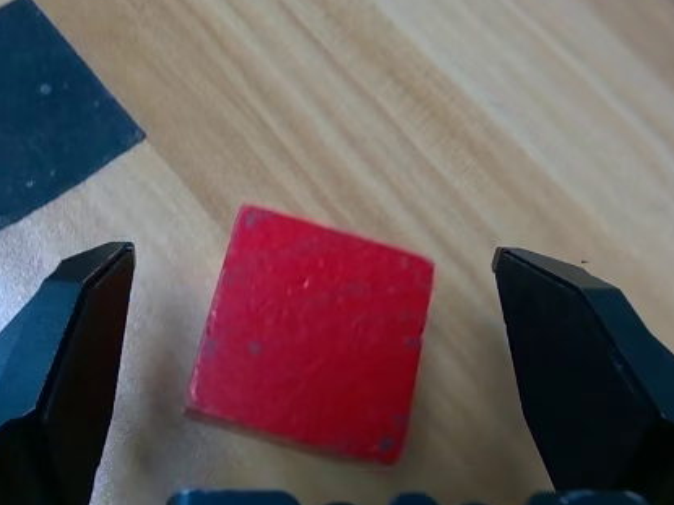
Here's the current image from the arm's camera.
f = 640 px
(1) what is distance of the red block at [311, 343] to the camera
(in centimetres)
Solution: It's about 13.6 centimetres away.
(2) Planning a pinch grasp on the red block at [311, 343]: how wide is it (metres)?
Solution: Around 0.046 metres across.
